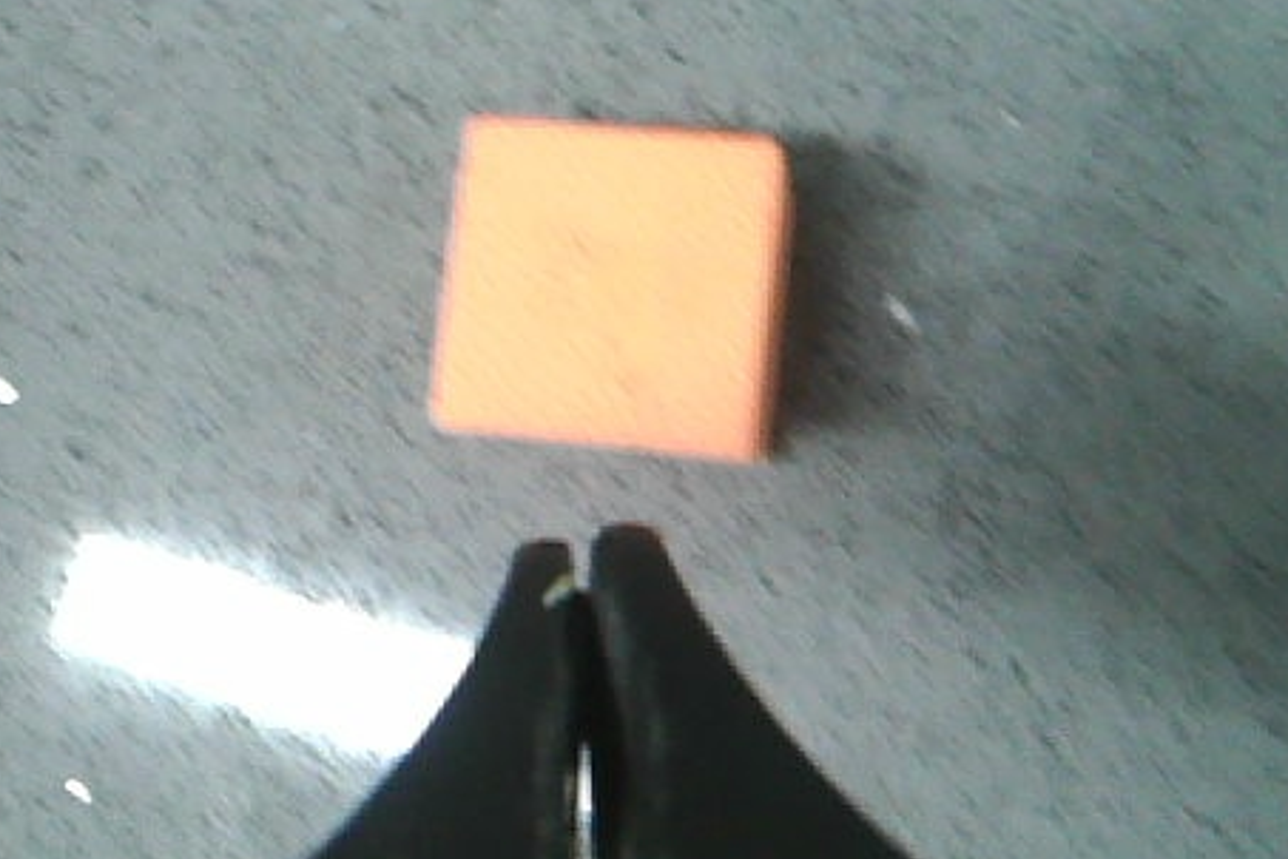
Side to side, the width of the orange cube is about 6.3cm.
